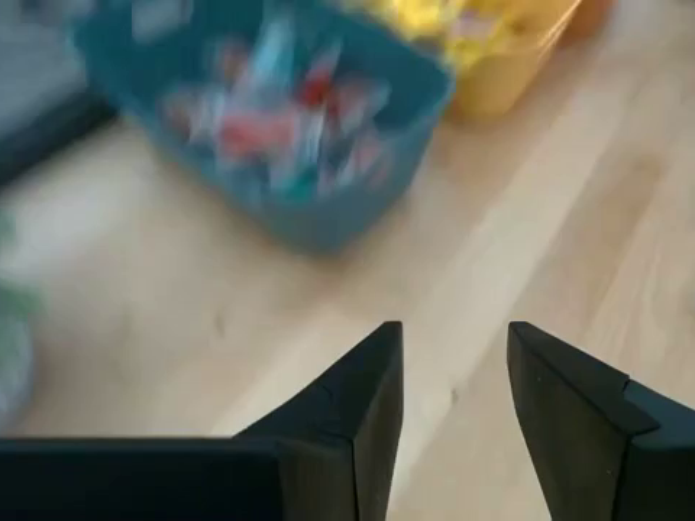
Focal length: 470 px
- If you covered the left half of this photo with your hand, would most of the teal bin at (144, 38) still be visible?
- No
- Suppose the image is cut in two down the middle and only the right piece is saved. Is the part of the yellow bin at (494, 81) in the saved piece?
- Yes
